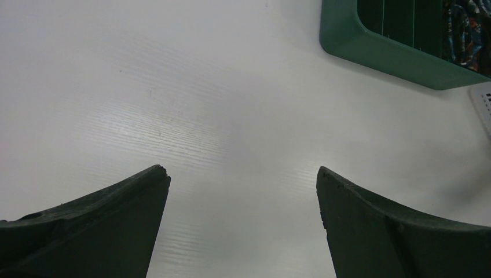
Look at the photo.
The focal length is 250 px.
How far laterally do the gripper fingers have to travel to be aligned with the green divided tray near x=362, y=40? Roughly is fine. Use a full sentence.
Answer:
The left/right displacement of the green divided tray relative to the tool tip is 15 cm right.
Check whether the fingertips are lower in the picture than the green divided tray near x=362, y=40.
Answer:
Yes.
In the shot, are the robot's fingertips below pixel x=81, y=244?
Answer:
No.
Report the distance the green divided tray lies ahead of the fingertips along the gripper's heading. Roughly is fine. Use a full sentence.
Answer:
The fingertips would draw level with the green divided tray after a forward move of 23 cm.
